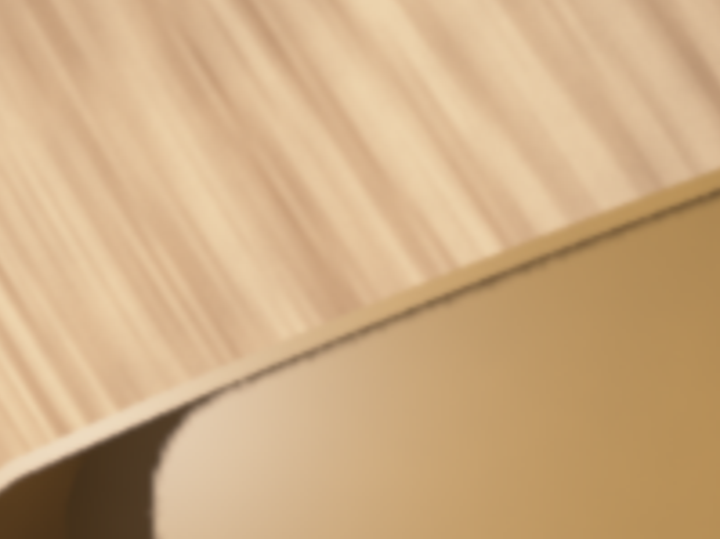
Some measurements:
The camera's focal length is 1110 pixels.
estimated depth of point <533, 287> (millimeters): 201
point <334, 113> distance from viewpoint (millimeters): 211
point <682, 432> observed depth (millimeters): 196
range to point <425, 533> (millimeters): 208
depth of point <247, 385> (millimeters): 215
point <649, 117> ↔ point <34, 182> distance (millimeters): 125
